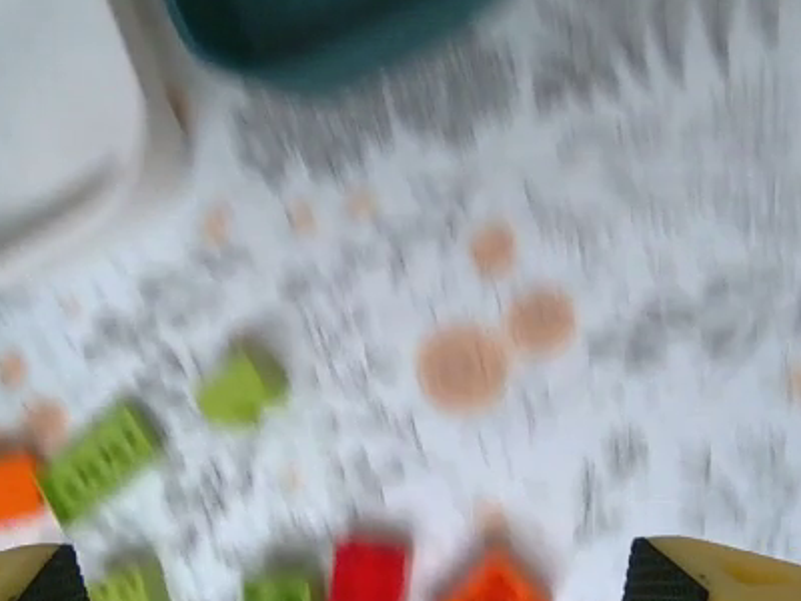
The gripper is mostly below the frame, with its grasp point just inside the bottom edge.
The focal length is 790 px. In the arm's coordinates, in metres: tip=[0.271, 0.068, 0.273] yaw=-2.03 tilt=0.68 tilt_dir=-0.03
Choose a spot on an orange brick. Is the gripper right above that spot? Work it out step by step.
Orange brick: pixel (5, 493)
Spot straight below the gripper: (541, 457)
Offset right in the picture ≈ -0.256 m
Offset up in the picture ≈ -0.016 m
Picture right, in the arm's axes = (cos(yaw), sin(yaw)) = (cos(-2.03), sin(-2.03)) = (-0.443, -0.896)
Picture up, in the arm's axes = (-sin(yaw), cos(yaw)) = (0.896, -0.443)
Move = offset right × picture right + offset up × picture up = -0.256 × (-0.443, -0.896) + (-0.016) × (0.896, -0.443) = (0.099, 0.236) m
Target = tip + move = (0.271, 0.068) + (0.099, 0.236) = (0.370, 0.304) m
Distance to move = √(0.099² + 0.236²) = 0.256 m
Lined up (within 0.02 m)? 0.256 ≥ 0.02, so no
